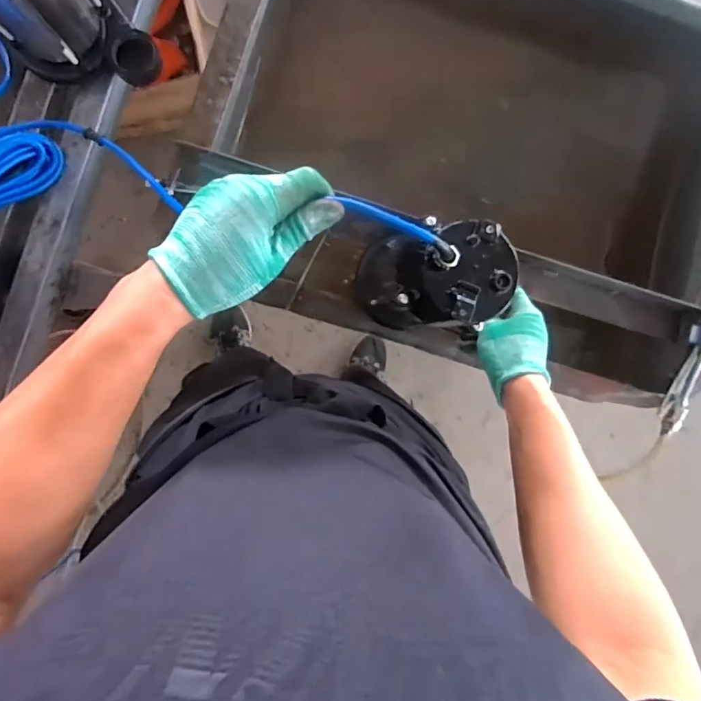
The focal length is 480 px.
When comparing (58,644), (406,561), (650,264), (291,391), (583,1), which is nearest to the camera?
(58,644)

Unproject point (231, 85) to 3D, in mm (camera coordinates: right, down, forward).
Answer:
(-150, -334, 563)

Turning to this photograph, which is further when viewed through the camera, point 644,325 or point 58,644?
point 644,325

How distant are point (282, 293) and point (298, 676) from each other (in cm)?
42.7

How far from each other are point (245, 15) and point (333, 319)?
399mm

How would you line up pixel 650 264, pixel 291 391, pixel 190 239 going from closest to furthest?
pixel 190 239 → pixel 291 391 → pixel 650 264

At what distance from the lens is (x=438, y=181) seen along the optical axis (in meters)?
0.801

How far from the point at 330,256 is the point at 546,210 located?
0.382 meters

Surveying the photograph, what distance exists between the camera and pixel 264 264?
1.091ft

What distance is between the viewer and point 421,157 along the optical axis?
2.605ft

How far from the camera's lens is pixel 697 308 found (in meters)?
0.656

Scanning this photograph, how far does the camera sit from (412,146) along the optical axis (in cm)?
79.0

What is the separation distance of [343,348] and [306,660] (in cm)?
119.6

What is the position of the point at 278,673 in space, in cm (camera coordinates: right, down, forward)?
(-2.8, 12.2, 20.8)

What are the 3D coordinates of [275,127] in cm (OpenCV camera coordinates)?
(-12.1, -36.3, 73.6)

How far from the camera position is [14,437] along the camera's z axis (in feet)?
0.973

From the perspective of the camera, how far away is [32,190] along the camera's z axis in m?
0.524

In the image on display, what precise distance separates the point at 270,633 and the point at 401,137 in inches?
29.57

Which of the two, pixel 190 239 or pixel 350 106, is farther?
pixel 350 106

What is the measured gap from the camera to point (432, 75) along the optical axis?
0.742 metres

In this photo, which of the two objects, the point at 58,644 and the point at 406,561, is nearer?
the point at 58,644

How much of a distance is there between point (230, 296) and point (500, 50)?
0.658 m

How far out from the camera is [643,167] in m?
0.775
